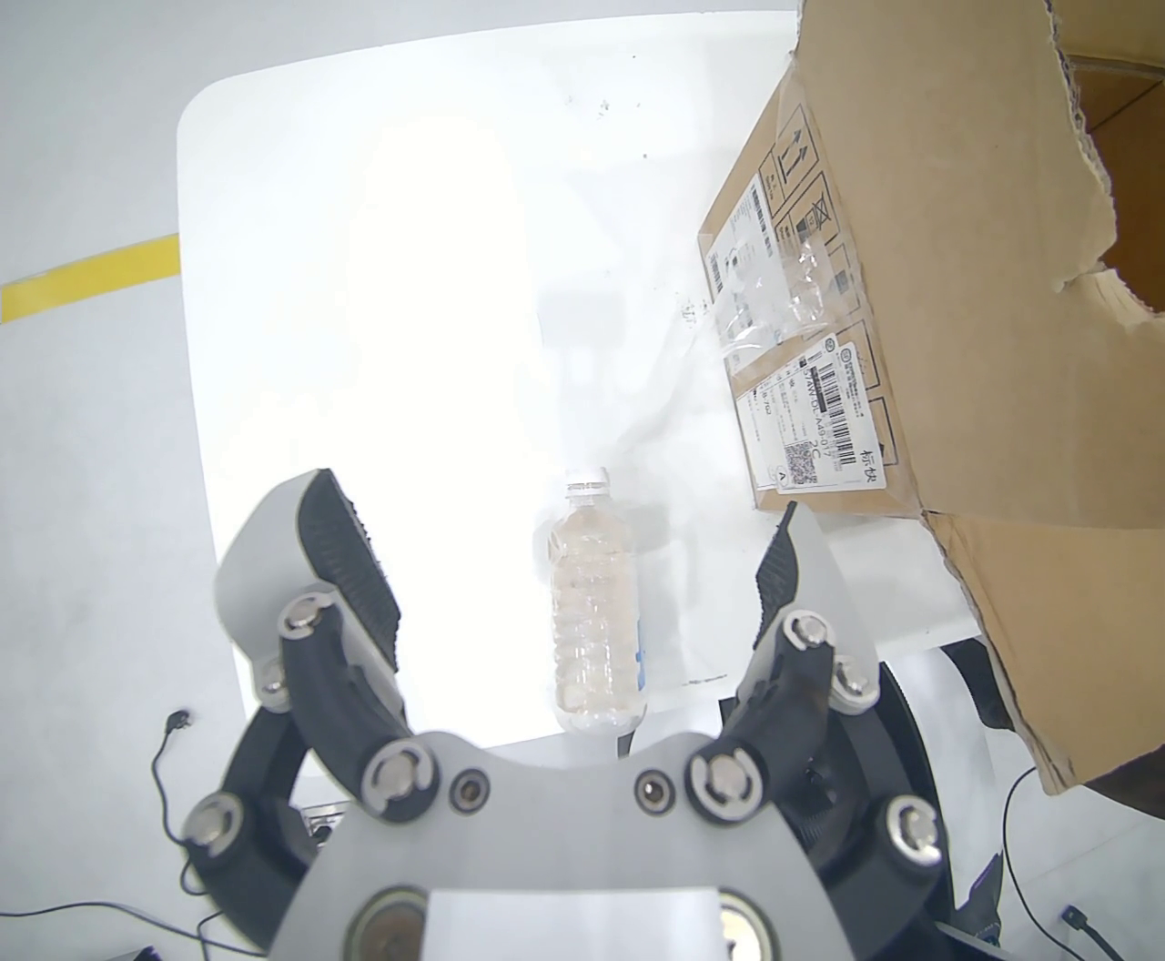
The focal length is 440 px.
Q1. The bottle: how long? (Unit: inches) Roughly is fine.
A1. Tip to tip, the bottle measures about 7 inches.

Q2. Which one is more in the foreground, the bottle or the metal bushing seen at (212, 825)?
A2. Comparing the bottle and the metal bushing seen at (212, 825), the smaller distance from the camera belongs to the metal bushing.

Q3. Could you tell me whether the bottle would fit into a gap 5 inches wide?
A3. yes

